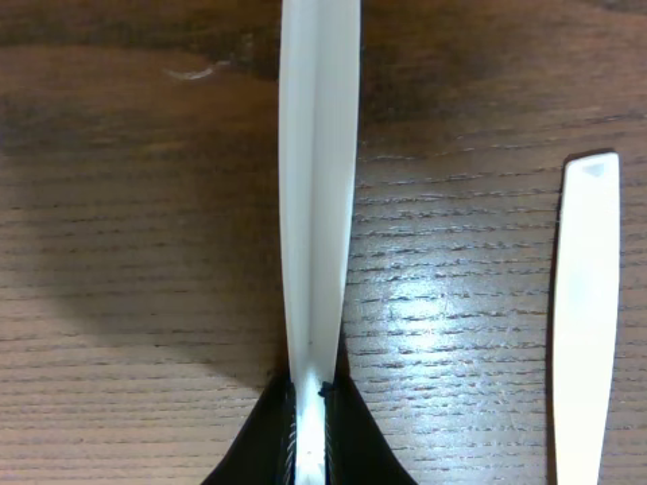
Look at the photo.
Kindly provide the distance between pixel <495, 291> and pixel <409, 425>. In centimeters, please. Answer in a sentence.

Taking depth into account, pixel <495, 291> and pixel <409, 425> are 3.9 centimeters apart.

Say how far pixel <135, 411> is from pixel <279, 142>. In centimeters, please. Answer in a sentence.

Pixel <279, 142> lies at a distance from pixel <135, 411> of about 7.2 centimeters.

Compute the depth of pixel <495, 291> in camera coordinates. In centimeters, please. Answer in a sentence.

Relative to the camera, pixel <495, 291> sits at a depth of 8.5 centimeters.

Relative to the camera, is pixel <135, 411> nearer than pixel <336, 33>?

no

Checking: how far is pixel <409, 425> from my camera right now in centimeters? Answer in a sentence.

The distance from the camera to pixel <409, 425> is 10.2 centimeters.

Tell me which of pixel <55, 416> and pixel <498, 214> sits nearer to the lens. Answer in a sentence.

In the comparison between pixel <55, 416> and pixel <498, 214>, the closer to the camera is pixel <498, 214>.

Range to pixel <279, 142> in centimeters? Answer in a sentence.

The distance from the camera to pixel <279, 142> is 7.0 centimeters.

